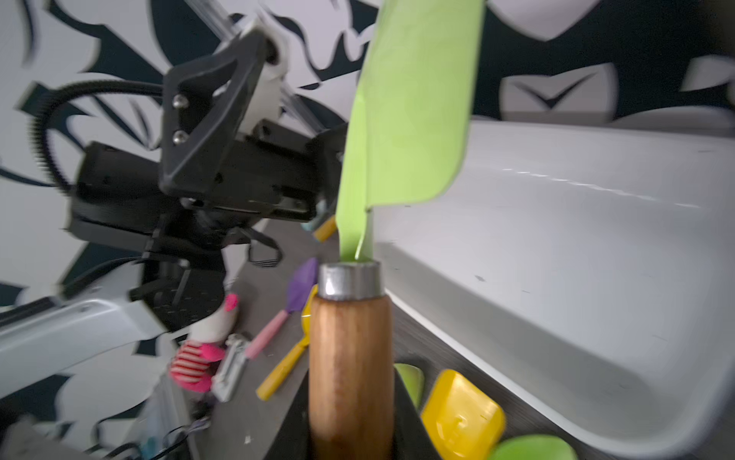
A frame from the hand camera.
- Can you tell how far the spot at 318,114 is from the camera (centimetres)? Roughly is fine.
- That's 72 centimetres.
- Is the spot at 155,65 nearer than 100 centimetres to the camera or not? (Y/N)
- Y
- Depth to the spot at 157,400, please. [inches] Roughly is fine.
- Roughly 26 inches from the viewpoint.
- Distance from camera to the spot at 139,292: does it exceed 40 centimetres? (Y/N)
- N
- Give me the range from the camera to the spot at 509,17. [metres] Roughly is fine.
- 0.30 metres from the camera.
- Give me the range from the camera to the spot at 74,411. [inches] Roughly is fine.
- 23 inches or so.
